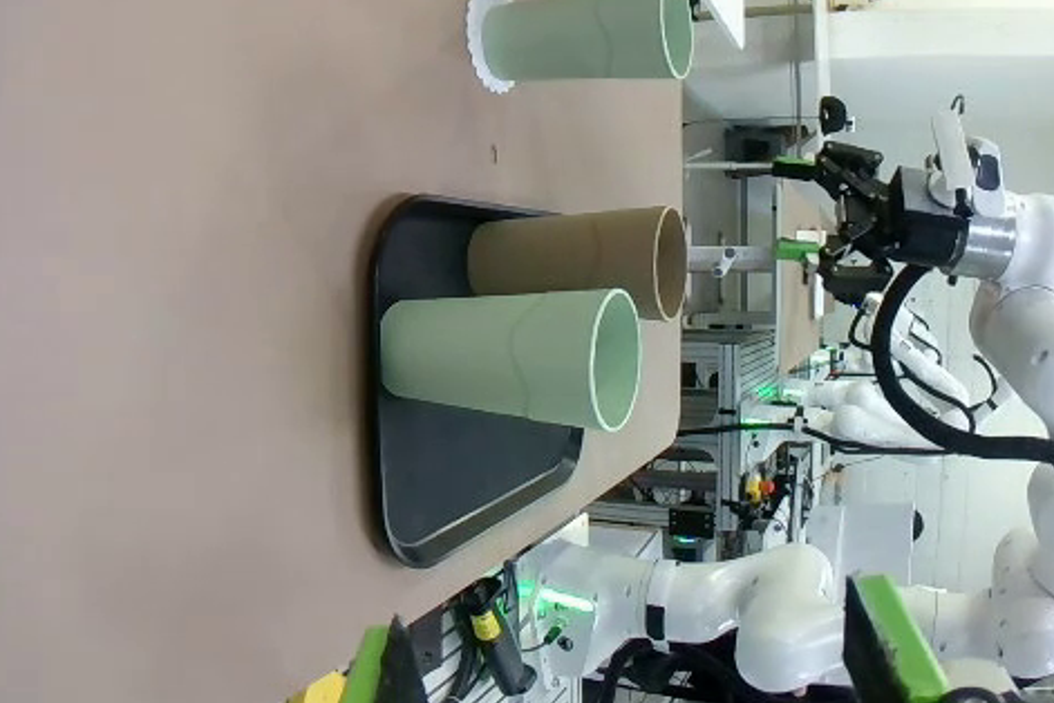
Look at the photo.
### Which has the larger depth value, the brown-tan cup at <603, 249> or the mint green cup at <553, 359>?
The brown-tan cup.

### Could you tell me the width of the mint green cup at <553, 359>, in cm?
6.8 cm.

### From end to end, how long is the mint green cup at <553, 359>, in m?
0.162 m.

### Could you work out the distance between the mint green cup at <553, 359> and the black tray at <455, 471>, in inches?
8.7 in.

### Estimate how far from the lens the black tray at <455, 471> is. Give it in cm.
60.7 cm.

